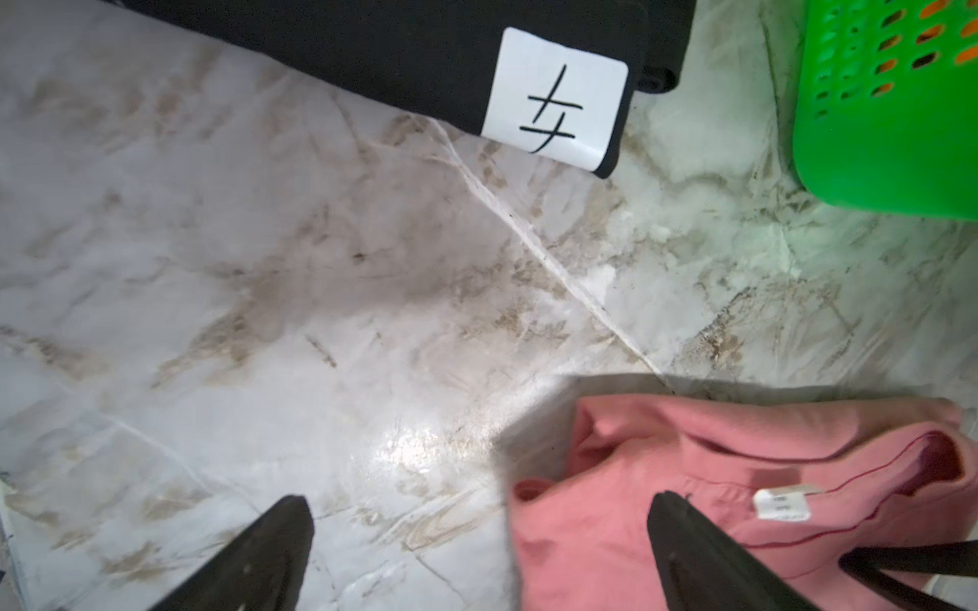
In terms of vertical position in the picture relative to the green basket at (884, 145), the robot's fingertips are further down.
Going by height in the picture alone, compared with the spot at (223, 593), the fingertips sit higher.
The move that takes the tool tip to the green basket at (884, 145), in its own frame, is 159mm right, 83mm up and 87mm forward.
